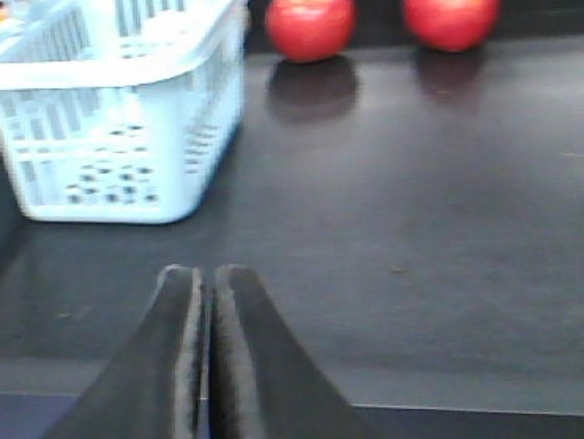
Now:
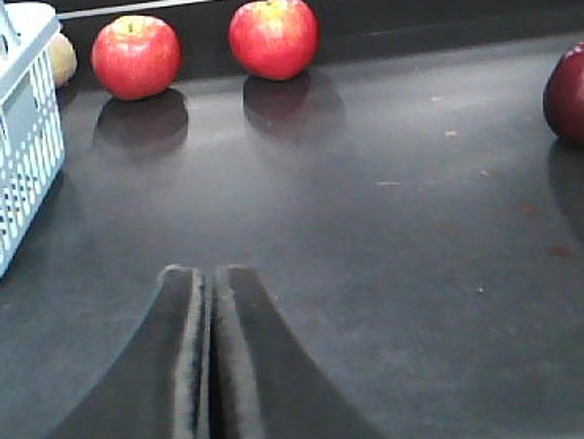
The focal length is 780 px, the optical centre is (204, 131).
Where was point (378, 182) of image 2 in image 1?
[561, 153]
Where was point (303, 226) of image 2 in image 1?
[484, 188]
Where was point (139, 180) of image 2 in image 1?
[314, 136]
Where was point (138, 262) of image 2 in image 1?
[319, 208]
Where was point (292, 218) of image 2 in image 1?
[472, 180]
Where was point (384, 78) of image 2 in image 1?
[564, 55]
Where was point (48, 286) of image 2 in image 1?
[235, 221]
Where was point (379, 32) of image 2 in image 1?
[557, 10]
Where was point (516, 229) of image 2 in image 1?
out of view
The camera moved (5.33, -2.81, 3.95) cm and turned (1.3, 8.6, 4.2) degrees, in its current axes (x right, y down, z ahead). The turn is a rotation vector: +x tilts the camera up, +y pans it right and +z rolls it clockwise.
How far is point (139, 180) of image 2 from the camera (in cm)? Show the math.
Match in image 1: (314, 136)
Lens distortion: small
Corrected for the turn = (314, 136) rotated by (-1.3, -8.6, -4.2) degrees = (197, 150)
Disparity in x = 197 - 139 = 58 px
Pixels from centre = 197 - 204 = -7 px
Depth = (focal length × move right - pixels from centre × move ahead) / disparity = (780 × 5.33 - (-7) × 3.95) / 58 = (4157.4 - (-27.65)) / 58 = 4185.05 / 58 = 72.2 cm
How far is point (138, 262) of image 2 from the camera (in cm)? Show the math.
Match in image 1: (319, 208)
Lens distortion: small
Corrected for the turn = (319, 208) rotated by (-1.3, -8.6, -4.2) degrees = (207, 221)
Disparity in x = 207 - 138 = 69 px
Pixels from centre = 207 - 204 = 3 px
Depth = (focal length × move right - pixels from centre × move ahead) / disparity = (780 × 5.33 - 3 × 3.95) / 69 = (4157.4 - 11.85) / 69 = 4145.55 / 69 = 60.1 cm
